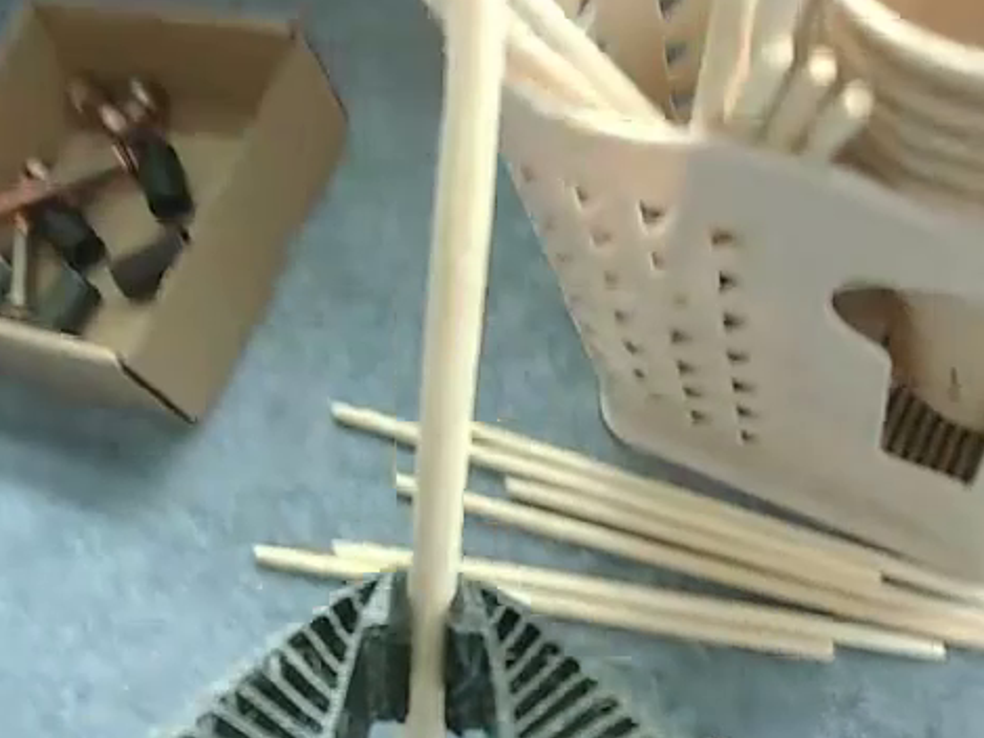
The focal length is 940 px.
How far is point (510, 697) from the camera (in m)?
0.10
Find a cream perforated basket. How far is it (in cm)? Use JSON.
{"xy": [731, 275], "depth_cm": 20.1}
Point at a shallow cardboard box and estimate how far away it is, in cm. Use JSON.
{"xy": [131, 357], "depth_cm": 33.1}
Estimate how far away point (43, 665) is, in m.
0.35
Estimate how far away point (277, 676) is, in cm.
10.3
